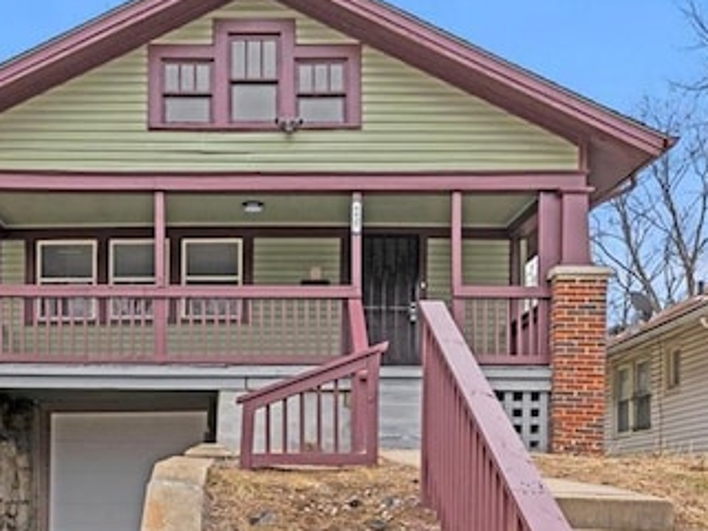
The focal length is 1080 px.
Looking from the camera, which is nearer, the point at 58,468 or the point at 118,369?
the point at 118,369

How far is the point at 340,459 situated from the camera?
6693mm

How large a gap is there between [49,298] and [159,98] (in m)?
2.64

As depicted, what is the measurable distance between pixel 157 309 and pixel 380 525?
6.79m

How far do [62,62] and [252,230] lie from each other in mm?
3570

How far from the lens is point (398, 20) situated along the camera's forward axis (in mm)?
12102

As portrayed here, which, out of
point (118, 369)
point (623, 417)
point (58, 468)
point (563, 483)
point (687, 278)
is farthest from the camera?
point (687, 278)

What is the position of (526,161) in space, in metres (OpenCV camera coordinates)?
(1.92, -1.17, 12.36)

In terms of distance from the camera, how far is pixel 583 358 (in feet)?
38.3

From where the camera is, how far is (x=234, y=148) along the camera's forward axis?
12.2 metres

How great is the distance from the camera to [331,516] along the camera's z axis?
543 cm

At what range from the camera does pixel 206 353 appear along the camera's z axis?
12508mm

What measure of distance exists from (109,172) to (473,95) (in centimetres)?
424

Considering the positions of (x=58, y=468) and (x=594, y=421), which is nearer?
(x=594, y=421)

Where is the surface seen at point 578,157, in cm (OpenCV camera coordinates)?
(250, -121, 1234)

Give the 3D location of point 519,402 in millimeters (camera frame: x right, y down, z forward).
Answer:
(1764, 1467, 11848)

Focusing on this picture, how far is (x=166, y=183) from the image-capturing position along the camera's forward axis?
39.6ft

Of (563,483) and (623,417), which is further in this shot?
(623,417)

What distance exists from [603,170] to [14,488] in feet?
26.3

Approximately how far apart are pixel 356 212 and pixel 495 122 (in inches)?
75.6

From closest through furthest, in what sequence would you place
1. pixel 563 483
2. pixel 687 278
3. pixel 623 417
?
1. pixel 563 483
2. pixel 623 417
3. pixel 687 278

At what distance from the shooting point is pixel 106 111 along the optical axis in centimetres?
1214

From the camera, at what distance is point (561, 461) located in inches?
293
